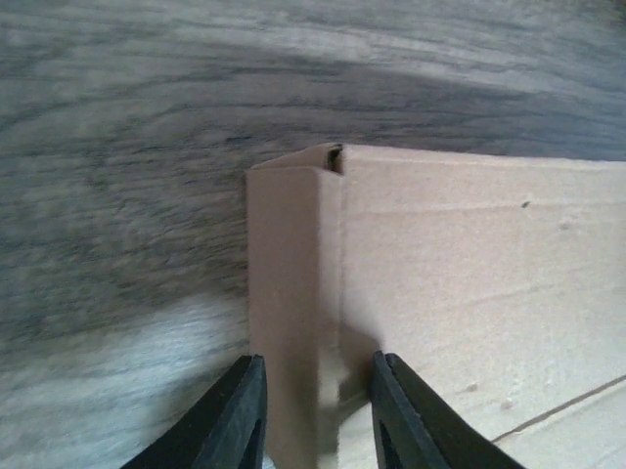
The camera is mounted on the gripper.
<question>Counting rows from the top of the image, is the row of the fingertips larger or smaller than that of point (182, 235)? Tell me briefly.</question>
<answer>The row number is larger for the fingertips.</answer>
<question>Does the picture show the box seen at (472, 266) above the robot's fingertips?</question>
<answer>Yes.</answer>
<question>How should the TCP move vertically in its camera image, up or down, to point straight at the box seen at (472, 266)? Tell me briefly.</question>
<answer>Looks like up.</answer>
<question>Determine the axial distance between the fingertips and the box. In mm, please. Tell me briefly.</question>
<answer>That'd be 21 mm.</answer>
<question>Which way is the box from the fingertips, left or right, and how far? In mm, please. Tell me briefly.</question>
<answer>Close to 43 mm to the right.</answer>
